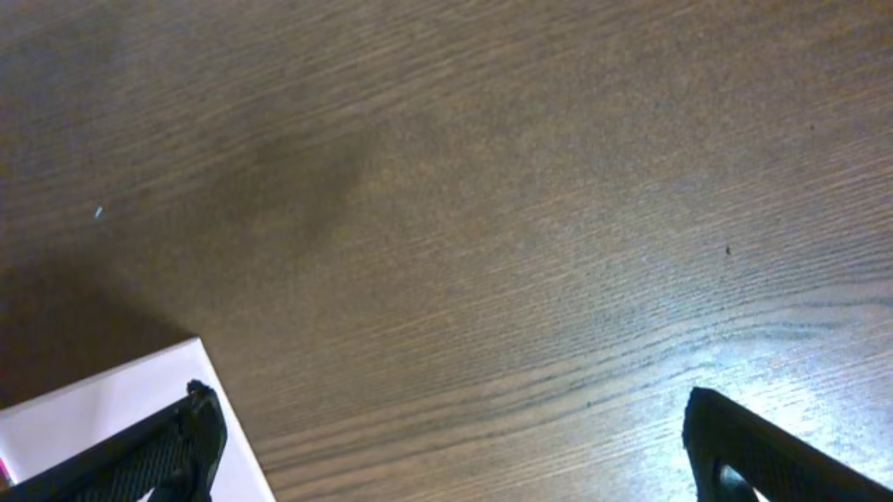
How far would the fingers have to move in a straight line to touch the container at (x=112, y=405) in m? About 0.219 m.
